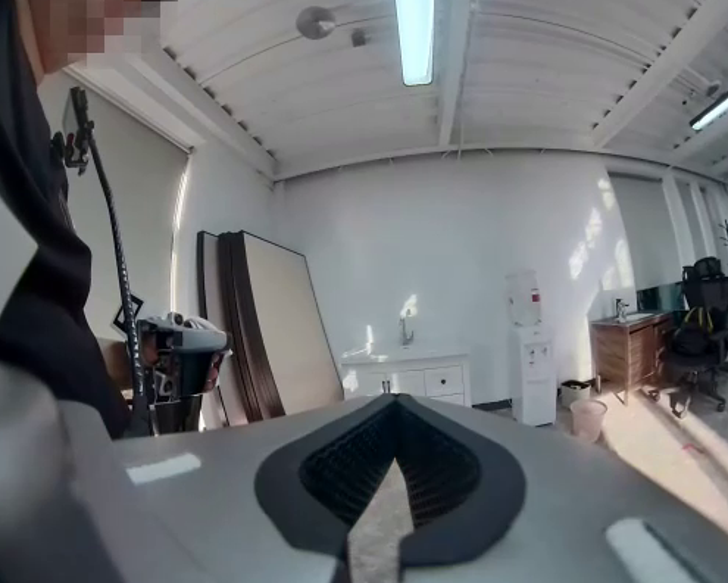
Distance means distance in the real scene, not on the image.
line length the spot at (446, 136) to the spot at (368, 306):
1.866 m
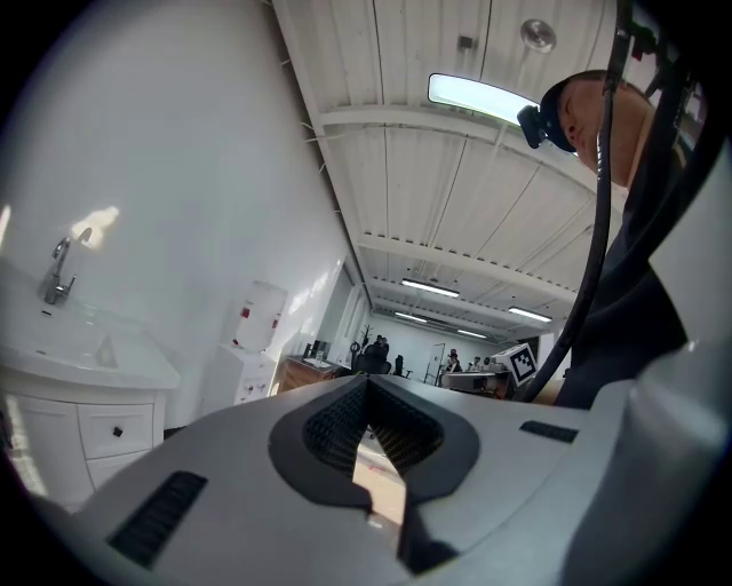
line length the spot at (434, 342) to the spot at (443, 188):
3.829 m
